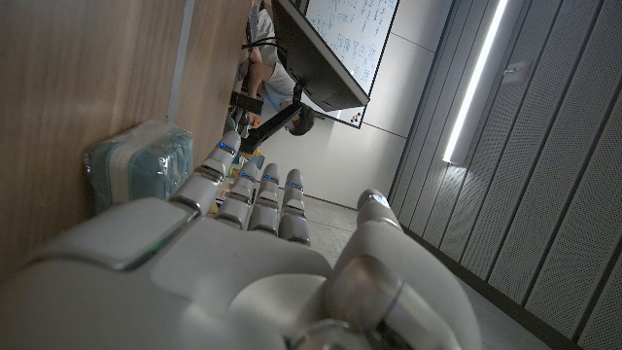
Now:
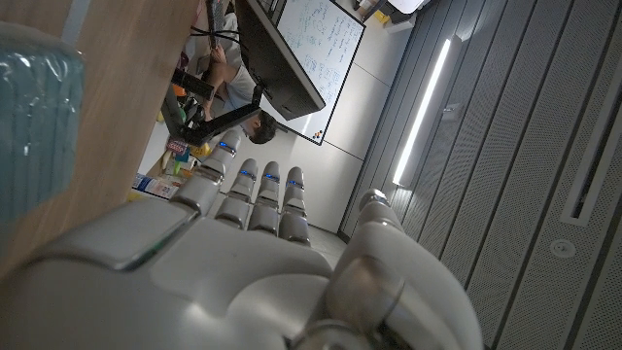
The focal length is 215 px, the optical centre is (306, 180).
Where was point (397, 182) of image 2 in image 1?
[447, 159]
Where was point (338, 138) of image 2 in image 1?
[378, 118]
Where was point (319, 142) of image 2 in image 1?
[358, 125]
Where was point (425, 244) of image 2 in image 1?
[483, 226]
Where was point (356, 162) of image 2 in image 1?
[398, 141]
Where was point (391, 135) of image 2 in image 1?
[438, 107]
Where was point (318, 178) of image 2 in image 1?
[358, 160]
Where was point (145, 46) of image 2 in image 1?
[212, 87]
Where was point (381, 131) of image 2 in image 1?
[426, 104]
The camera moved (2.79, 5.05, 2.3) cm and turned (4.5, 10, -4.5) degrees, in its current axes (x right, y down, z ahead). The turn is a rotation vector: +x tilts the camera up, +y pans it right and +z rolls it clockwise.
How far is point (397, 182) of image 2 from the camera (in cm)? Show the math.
Same point in image 1: (447, 159)
Lens distortion: small
Without the rotation = (447, 159) rotated by (-4.5, -10, 4.5) degrees = (399, 186)
Disparity in y = 186 - 182 = 4 px, too small to triangulate
Estimated depth ~ 176.9 cm
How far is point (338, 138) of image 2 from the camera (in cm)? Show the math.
Same point in image 1: (378, 118)
Lens distortion: small
Without the rotation = (378, 118) rotated by (-4.5, -10, 4.5) degrees = (341, 142)
Disparity in y = 142 - 138 = 4 px, too small to triangulate
Estimated depth ~ 230.1 cm
